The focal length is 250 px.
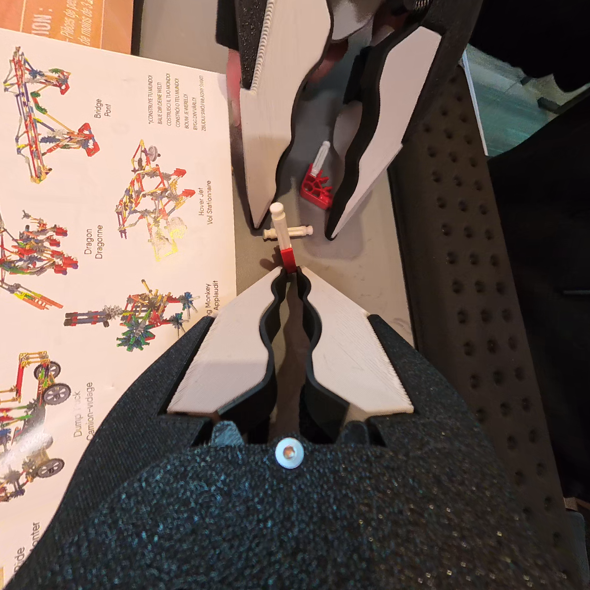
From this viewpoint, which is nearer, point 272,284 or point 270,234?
point 272,284

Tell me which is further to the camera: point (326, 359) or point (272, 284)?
point (272, 284)

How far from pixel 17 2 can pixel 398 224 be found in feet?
0.802

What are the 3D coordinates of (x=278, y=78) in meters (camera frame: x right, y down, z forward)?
(-0.007, -0.088, 0.101)

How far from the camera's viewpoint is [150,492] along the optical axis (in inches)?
1.80

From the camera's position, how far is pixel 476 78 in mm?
1795

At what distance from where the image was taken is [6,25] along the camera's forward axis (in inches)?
4.61

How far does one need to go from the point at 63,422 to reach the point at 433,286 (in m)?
0.212

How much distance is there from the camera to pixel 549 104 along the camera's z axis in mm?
2001

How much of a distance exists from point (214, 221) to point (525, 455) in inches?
9.96

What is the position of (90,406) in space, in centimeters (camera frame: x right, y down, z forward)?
(-8.4, 4.6, 10.1)

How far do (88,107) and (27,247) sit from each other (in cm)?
7.6

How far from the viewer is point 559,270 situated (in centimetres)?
20.6

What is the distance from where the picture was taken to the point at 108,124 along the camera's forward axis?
0.124 metres

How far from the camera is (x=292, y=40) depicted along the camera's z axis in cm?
9.5

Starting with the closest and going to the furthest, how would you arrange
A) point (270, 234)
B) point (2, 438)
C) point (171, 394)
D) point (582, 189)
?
point (171, 394), point (2, 438), point (270, 234), point (582, 189)

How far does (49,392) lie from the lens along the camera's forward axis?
0.322 ft
